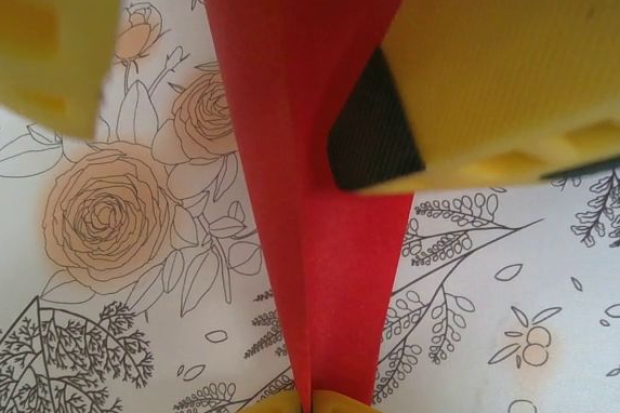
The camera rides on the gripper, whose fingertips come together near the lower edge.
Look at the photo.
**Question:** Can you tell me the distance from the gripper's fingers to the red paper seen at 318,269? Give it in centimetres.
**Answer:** Approximately 3.2 centimetres.

